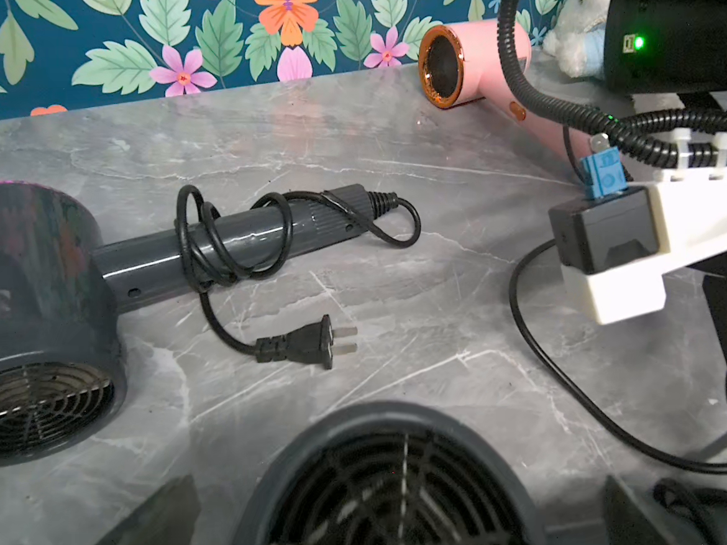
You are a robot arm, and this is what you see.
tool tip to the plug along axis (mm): 124
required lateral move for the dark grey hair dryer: left
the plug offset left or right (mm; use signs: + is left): +54
